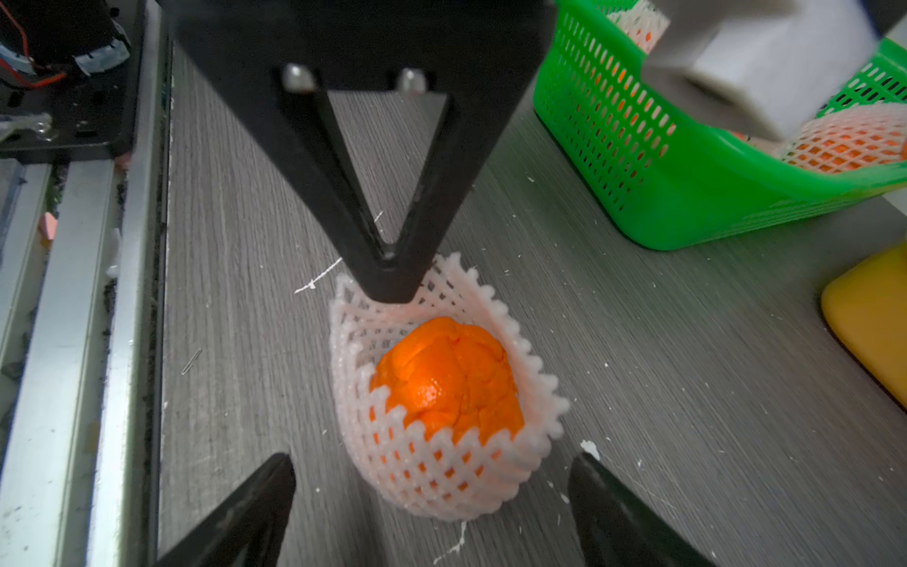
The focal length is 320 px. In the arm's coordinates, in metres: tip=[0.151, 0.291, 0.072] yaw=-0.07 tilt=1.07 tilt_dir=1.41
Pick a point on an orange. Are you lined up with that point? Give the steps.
Orange: pixel (446, 373)
Spot straight below the gripper: (438, 467)
Gap right in the image ≈ 0.003 m
Gap up in the image ≈ 0.027 m
Image right, in the arm's axes = (cos(yaw), sin(yaw)) = (cos(-0.07), sin(-0.07)) = (0.998, -0.070)
Image up, in the arm's axes = (-sin(yaw), cos(yaw)) = (0.070, 0.998)
Move = gap right × image right + gap up × image up = 0.003 × (0.998, -0.070) + 0.027 × (0.070, 0.998) = (0.005, 0.027) m
New position = tip + move = (0.151, 0.291) + (0.005, 0.027) = (0.156, 0.318) m
Distance to move = √(0.005² + 0.027²) = 0.027 m
Lined up (within 0.02 m)? 0.027 ≥ 0.02, so no
